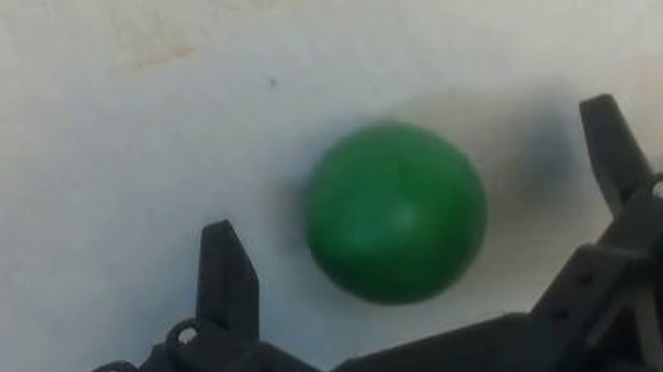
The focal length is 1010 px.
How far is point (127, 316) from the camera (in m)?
0.290
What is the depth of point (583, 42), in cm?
24.1
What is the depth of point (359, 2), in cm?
23.8
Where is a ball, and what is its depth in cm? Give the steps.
Position in the image: (396, 211)
Edge pixels: (316, 165), (472, 262)
Size in pixels = √((472 − 316)² + (262 − 165)²) = 184 px
Real size ≈ 4.3 cm
Depth = focal length × real size ÷ size in pixels = 1010 × 4.3 ÷ 184 = 23.6 cm
